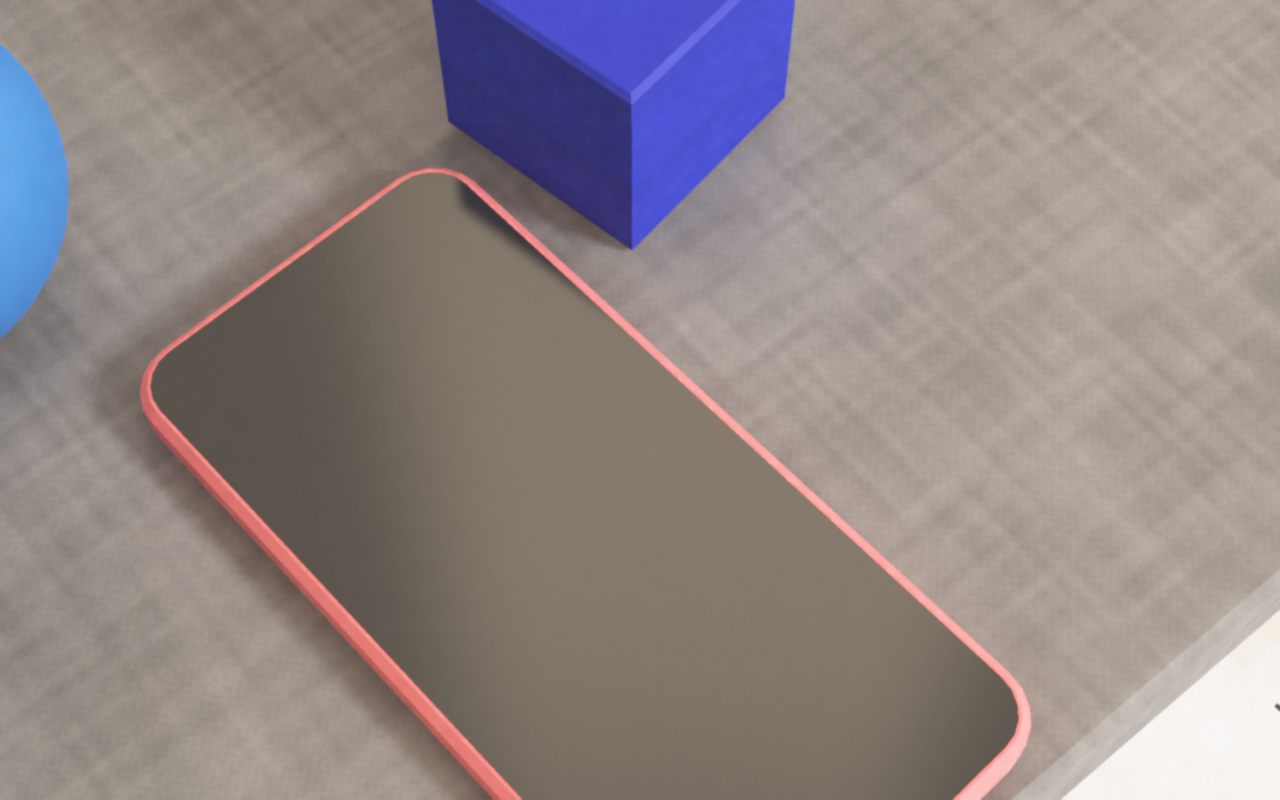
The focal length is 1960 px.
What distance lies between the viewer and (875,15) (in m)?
0.37

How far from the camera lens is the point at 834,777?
29.2 cm

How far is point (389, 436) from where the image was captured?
1.047 ft

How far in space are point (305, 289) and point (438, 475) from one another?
43mm

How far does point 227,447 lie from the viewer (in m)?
0.32

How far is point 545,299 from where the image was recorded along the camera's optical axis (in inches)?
13.07

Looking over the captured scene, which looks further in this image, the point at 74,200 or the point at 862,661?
the point at 74,200

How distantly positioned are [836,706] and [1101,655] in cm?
4.5

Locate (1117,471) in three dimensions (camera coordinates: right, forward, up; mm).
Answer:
(79, 326, -12)

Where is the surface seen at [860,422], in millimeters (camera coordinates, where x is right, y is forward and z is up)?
(37, 330, -4)

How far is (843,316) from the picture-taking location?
1.116ft

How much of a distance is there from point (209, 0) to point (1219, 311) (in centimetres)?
19.5

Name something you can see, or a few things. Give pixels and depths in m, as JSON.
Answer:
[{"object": "phone", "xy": [563, 530], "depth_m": 0.311}]

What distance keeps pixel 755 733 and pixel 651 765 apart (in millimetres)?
16

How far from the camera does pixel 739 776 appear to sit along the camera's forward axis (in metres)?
0.29

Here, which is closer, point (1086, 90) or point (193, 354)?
point (193, 354)

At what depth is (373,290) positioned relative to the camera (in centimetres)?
33.3

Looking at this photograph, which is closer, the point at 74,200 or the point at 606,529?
the point at 606,529
